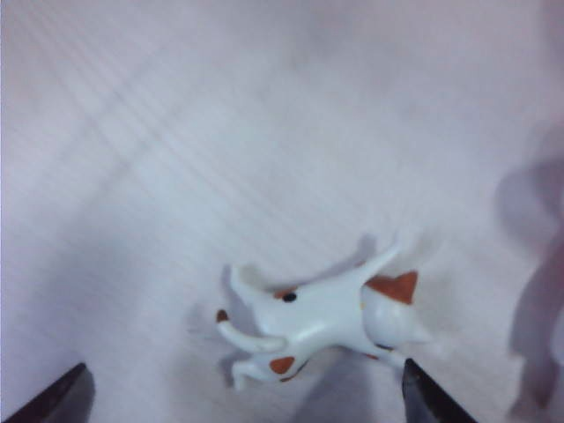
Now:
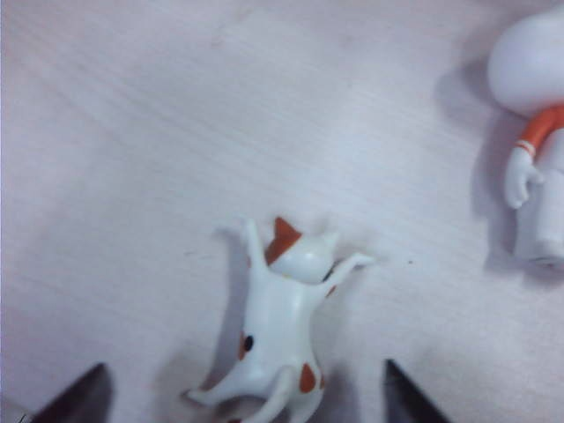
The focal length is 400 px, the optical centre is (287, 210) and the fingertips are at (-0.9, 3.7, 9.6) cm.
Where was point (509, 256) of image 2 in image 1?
[539, 408]
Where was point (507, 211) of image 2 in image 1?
[548, 361]
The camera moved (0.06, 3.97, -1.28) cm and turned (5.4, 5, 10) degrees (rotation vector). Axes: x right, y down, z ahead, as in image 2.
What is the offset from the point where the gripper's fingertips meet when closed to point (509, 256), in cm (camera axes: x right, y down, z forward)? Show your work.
Match in image 1: (539, 408)
Lens distortion: small
Corrected for the turn = (539, 408) rotated by (-5.4, -5, -10) degrees = (536, 400)
Parallax in y = 400 - 256 = 144 px
Pixels from centre = 400 - 210 = 190 px
Depth = (focal length · move down - pixels from centre · move ahead) / parallax = (400 · 3.97 - 190 · (-1.28)) / 144 = (1588 - (-243.2)) / 144 = 1831.2 / 144 = 12.7 cm
Right of the camera = (x - centre x) · depth / focal length = (509 - 287) · 12.7 / 400 = 7.0 cm
Down from the camera = (y - centre y) · depth / focal length = (256 - 210) · 12.7 / 400 = 1.5 cm
From the fingertips = (right, down, depth) - fingertips = (7.0, 1.5, 12.7) - (-0.9, 3.7, 9.6) = (7.9, -2.2, 3.1) cm
Between the fingers? no
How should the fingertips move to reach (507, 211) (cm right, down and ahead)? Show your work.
Match in image 1: (548, 361)
Lens distortion: small
Corrected for the turn = (548, 361) rotated by (-5.4, -5, -10) degrees = (533, 351)
Parallax in y = 351 - 211 = 140 px
Pixels from centre = 351 - 210 = 141 px
Depth = (focal length · move down - pixels from centre · move ahead) / parallax = (400 · 3.97 - 141 · (-1.28)) / 140 = (1588 - (-180.48)) / 140 = 1768.48 / 140 = 12.6 cm
Right of the camera = (x - centre x) · depth / focal length = (507 - 287) · 12.6 / 400 = 6.9 cm
Down from the camera = (y - centre y) · depth / focal length = (211 - 210) · 12.6 / 400 = 0.0 cm
From the fingertips = (right, down, depth) - fingertips = (6.9, 0.0, 12.6) - (-0.9, 3.7, 9.6) = (7.8, -3.7, 3.0) cm
Between the fingers? no
